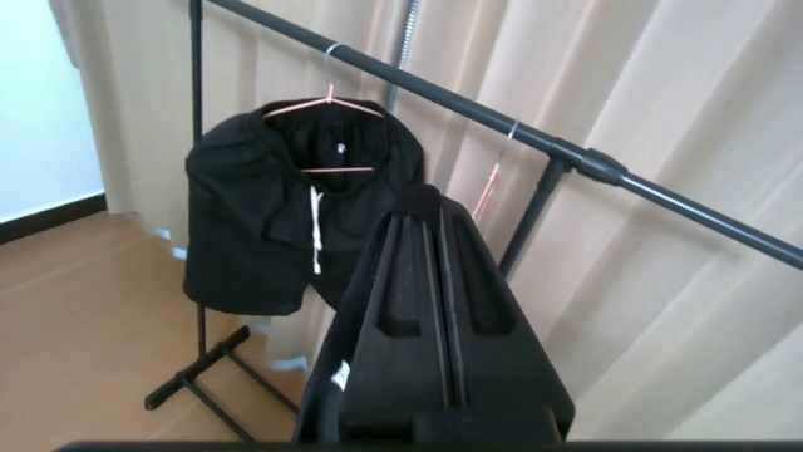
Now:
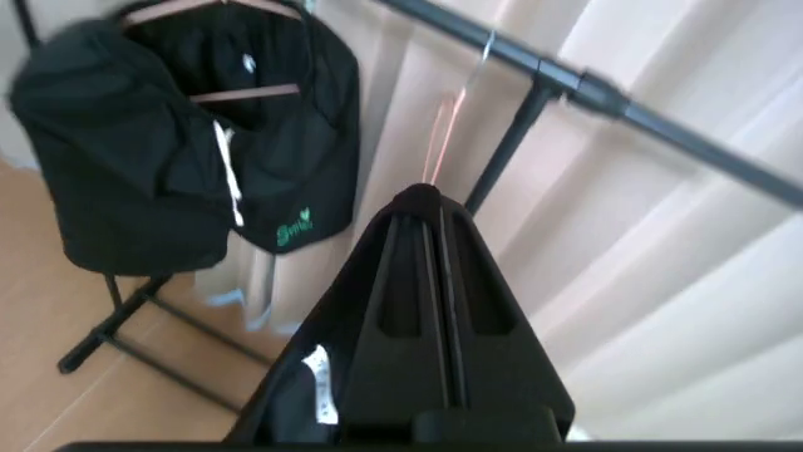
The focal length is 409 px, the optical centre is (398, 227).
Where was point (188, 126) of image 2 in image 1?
[292, 188]
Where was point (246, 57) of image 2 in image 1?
[340, 144]
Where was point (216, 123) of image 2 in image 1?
[312, 187]
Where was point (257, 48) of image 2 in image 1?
[349, 138]
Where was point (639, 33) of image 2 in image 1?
[654, 130]
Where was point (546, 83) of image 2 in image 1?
[558, 158]
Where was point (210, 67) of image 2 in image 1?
[313, 150]
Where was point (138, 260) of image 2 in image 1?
[235, 298]
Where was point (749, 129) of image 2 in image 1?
[764, 209]
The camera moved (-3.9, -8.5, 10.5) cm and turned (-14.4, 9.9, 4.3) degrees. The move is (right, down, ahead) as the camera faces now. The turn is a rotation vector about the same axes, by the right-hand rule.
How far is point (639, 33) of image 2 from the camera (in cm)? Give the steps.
Match in image 1: (654, 130)
Lens distortion: small
Without the rotation = (654, 130) rotated by (14.4, -9.9, -4.3) degrees = (572, 9)
Parallax in x = 572 - 639 = -67 px
Pixels from centre = 572 - 398 = 174 px
Depth = (focal length × move right - pixels from centre × move ahead) / parallax = (409 × (-3.9) - 174 × 10.5) / (-67) = (-1595.1 - 1827) / (-67) = -3422.1 / (-67) = 51.1 cm
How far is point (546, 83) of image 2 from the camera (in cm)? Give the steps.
Match in image 1: (558, 158)
Lens distortion: small
Without the rotation = (558, 158) rotated by (14.4, -9.9, -4.3) degrees = (480, 42)
Parallax in x = 480 - 546 = -66 px
Pixels from centre = 480 - 398 = 82 px
Depth = (focal length × move right - pixels from centre × move ahead) / parallax = (409 × (-3.9) - 82 × 10.5) / (-66) = (-1595.1 - 861) / (-66) = -2456.1 / (-66) = 37.2 cm
